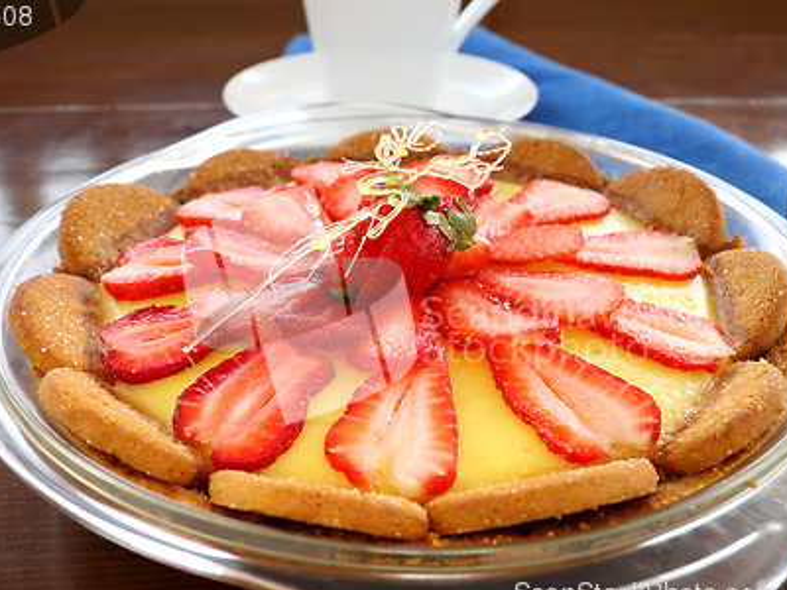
Planning a pinch grasp on the red strawberry slice at x=575, y=404: how wide is it, in m? Answer in JSON.
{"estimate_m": 0.026}
the strawberry custard tart at x=410, y=335 vs the white saucer at x=455, y=93, which is further away
Answer in JSON.
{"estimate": "white saucer"}
Say the depth of the red strawberry slice at x=575, y=404. Report lengths in m. Answer in JSON.
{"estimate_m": 0.385}
Which is more close to camera, the blue cloth napkin at x=636, y=122 or the ladyfinger biscuit at x=542, y=496? Answer in JSON.
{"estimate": "ladyfinger biscuit"}
